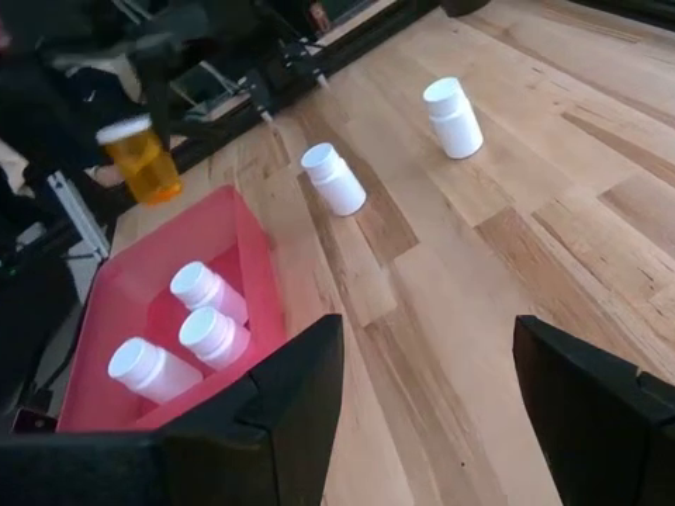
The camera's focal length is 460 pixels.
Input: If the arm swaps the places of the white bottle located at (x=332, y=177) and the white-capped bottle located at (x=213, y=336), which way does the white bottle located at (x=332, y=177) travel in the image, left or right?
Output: left
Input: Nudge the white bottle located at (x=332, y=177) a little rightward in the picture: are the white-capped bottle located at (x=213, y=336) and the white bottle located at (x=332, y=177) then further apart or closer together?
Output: further apart
